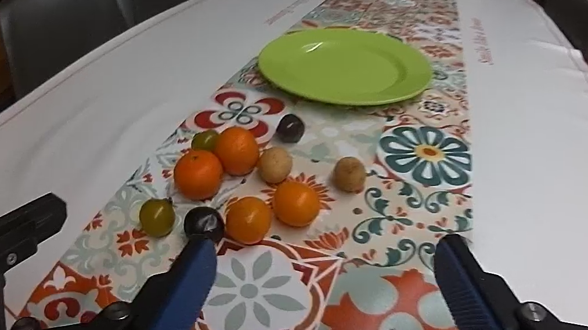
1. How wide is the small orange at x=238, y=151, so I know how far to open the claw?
Approx. 32 mm
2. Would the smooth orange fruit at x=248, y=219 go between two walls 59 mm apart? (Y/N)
Y
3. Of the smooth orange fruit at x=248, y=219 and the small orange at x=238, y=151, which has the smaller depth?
The smooth orange fruit
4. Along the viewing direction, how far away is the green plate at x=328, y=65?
Approx. 460 mm
